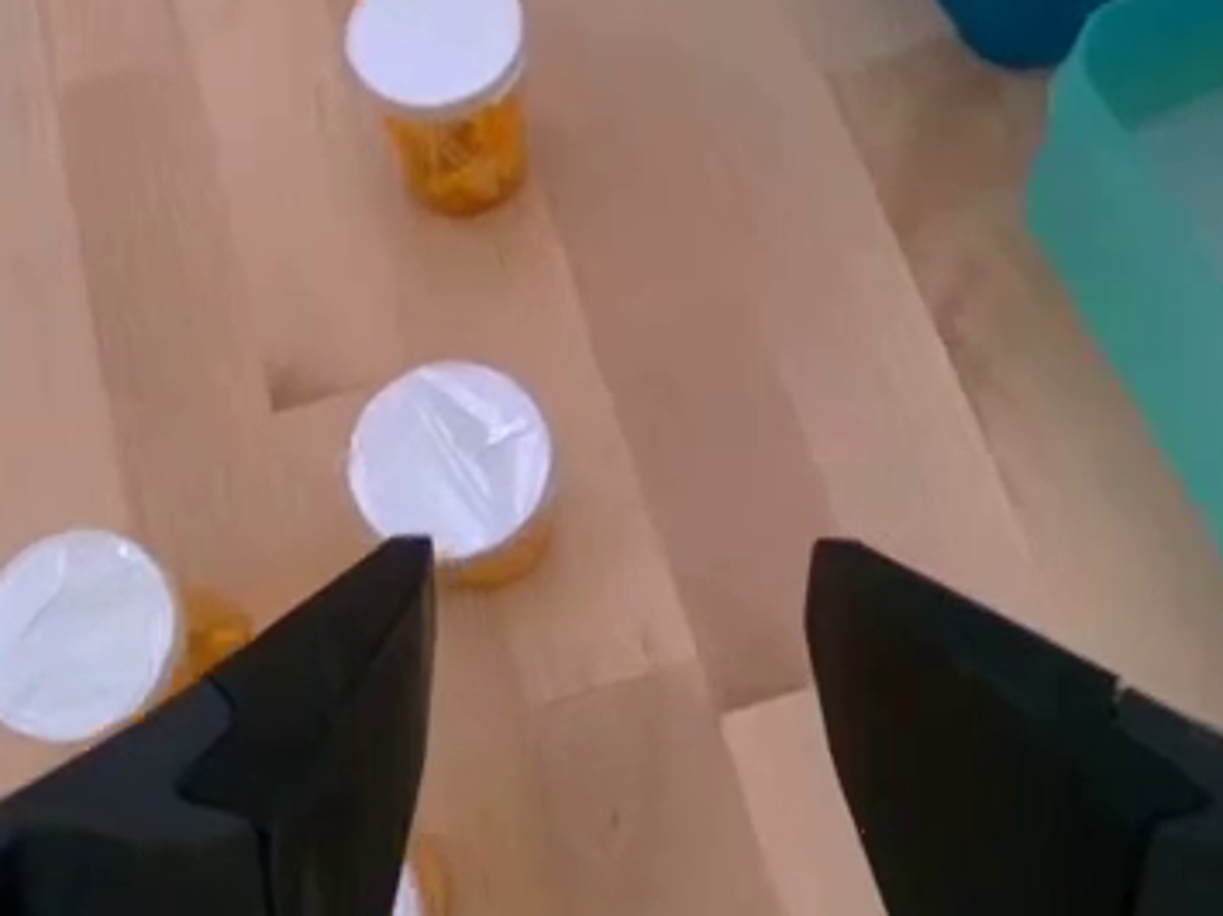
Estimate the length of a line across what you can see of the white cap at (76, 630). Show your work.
True size ≈ 4.5 cm
Edge pixels: (7, 724), (139, 548)
Size in pixels = √((139 - 7)² + (724 - 548)²) = 220 px
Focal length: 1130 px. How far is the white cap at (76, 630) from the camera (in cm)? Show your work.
Distance = focal length × true size / size in pixels = 1130 × 4.5 / 220 = 23.1 cm
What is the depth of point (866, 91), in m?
0.345
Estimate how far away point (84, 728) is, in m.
0.235
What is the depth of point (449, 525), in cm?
24.4
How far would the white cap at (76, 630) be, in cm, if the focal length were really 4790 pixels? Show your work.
Distance = focal length × true size / size in pixels = 4790 × 4.5 / 220 = 98.0 cm
